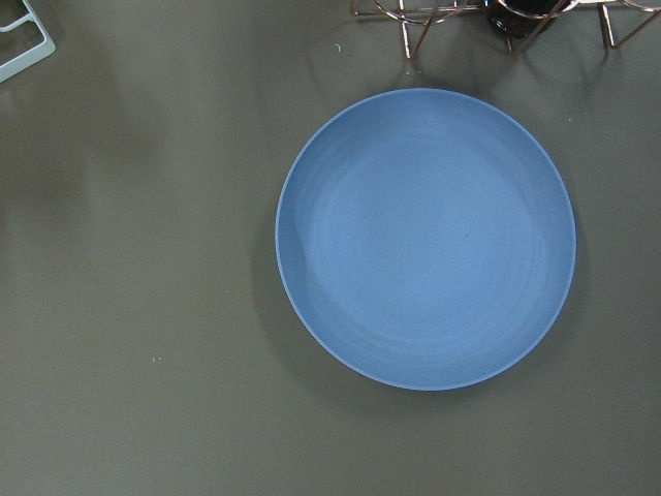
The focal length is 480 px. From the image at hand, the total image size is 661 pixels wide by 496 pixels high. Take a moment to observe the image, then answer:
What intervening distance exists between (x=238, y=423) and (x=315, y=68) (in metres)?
0.285

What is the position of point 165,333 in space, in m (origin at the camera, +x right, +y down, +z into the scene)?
(-0.125, 0.062, 0.363)

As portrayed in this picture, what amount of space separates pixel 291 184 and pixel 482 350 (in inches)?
7.53

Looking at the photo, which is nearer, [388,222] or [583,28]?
[388,222]

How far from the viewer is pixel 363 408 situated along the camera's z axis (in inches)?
14.39

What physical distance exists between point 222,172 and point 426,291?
0.608ft

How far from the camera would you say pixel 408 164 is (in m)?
0.386

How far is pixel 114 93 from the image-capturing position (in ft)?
1.242

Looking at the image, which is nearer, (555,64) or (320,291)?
(320,291)

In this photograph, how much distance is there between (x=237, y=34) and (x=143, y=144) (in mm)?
117

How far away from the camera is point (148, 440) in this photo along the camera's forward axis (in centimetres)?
35.4

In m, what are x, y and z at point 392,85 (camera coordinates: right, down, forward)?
(0.051, -0.136, 0.394)

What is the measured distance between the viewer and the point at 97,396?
1.165 feet

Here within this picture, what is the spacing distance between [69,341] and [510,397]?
33.8 cm

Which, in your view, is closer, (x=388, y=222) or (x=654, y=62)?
(x=388, y=222)

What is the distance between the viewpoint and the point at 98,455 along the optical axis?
35.1cm

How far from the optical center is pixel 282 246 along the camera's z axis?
1.166ft

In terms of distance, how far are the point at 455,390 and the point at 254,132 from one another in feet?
0.840

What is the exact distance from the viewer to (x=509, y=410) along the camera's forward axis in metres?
0.372

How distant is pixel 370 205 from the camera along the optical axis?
38.1 centimetres

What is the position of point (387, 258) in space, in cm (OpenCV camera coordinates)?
(4.5, 0.6, 37.7)
